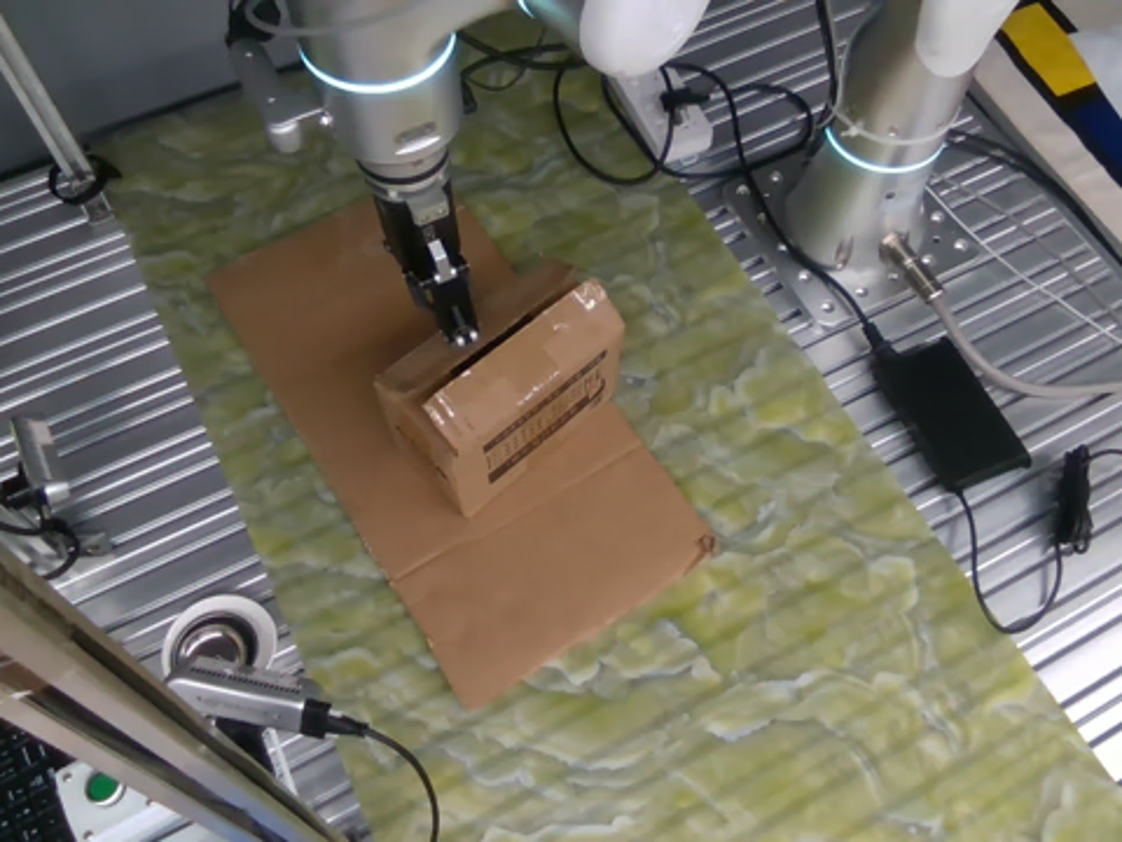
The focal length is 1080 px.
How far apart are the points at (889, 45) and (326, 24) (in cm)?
53.8
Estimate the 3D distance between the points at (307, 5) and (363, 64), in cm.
4.7
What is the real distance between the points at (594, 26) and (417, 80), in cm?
13.4
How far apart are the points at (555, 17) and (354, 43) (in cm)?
12.1
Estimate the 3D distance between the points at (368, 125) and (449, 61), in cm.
6.9
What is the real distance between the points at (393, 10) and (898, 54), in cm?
51.2
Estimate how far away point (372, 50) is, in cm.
64.6
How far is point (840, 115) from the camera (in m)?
1.059
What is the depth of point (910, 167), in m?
1.074
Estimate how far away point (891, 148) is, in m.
1.048
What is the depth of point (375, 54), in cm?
65.0
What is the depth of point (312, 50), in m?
0.661
